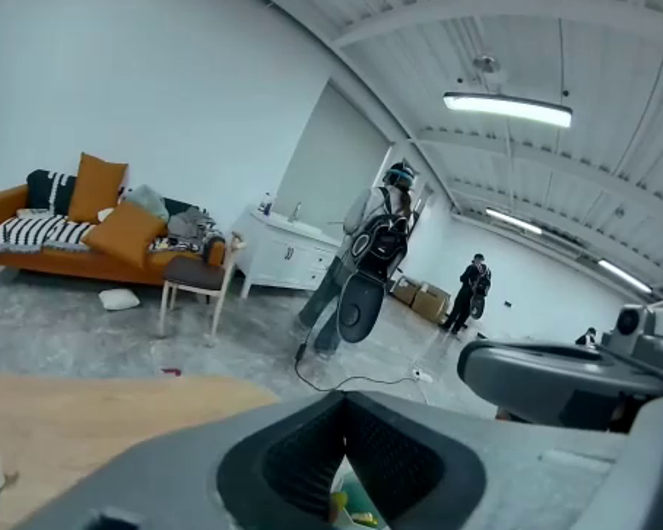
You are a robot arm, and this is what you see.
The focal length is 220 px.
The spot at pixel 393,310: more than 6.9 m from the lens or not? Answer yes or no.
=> No
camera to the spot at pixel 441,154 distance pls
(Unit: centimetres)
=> 342.3 cm from the camera.
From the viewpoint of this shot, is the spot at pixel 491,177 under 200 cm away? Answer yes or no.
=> No
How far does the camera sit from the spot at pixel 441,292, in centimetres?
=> About 404.1 cm from the camera.
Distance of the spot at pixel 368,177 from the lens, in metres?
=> 3.197 m from the camera.
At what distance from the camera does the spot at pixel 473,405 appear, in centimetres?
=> The depth is 164.3 cm.
